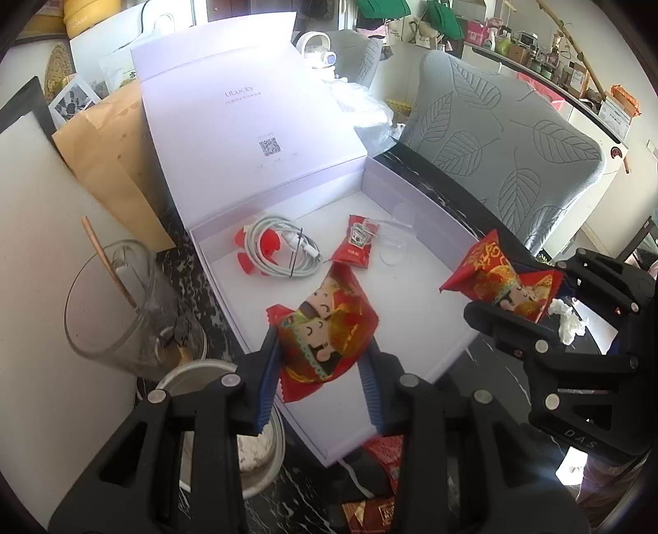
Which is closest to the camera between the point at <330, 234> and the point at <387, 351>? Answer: point at <387, 351>
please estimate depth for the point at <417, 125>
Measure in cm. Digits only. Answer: 47.6
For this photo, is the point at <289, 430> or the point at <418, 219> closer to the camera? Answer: point at <289, 430>
